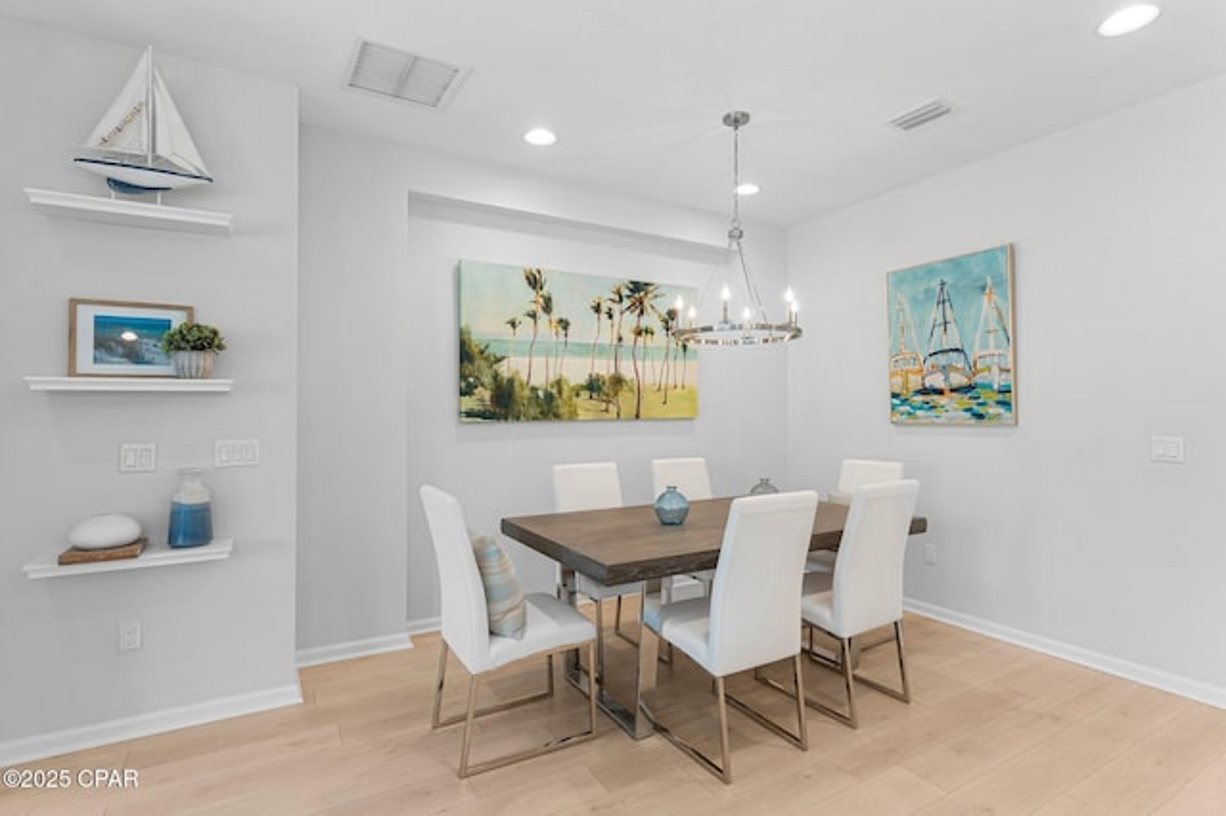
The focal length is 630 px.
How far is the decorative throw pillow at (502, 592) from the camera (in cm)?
227.5
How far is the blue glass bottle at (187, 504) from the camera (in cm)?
250.0
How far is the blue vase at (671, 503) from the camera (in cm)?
287.7
